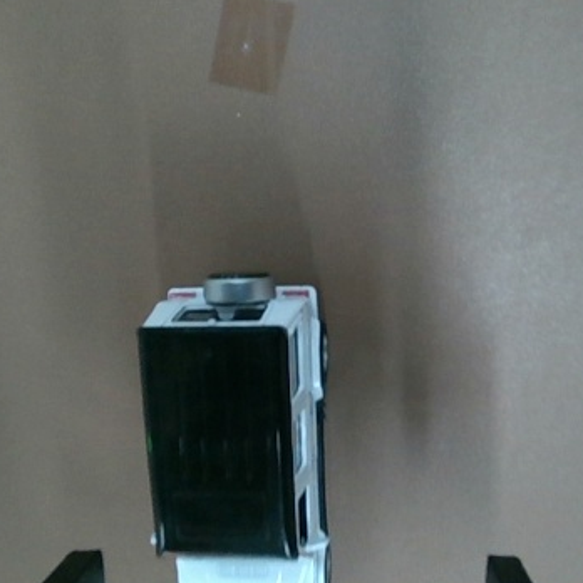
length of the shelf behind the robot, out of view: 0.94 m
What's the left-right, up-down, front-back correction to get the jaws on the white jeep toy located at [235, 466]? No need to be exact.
Left: 2 cm, then up: 2 cm, then forward: 3 cm

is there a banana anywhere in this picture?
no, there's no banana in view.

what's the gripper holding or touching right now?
nothing, as far as i can see

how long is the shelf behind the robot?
0.94 m

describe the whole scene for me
a white toy jeep with a black roof and a spare wheel on its back sits on a plain brownish surface. a piece of brown tape is stuck to the surface near the top, and two dark gripper tips show at the bottom corners.

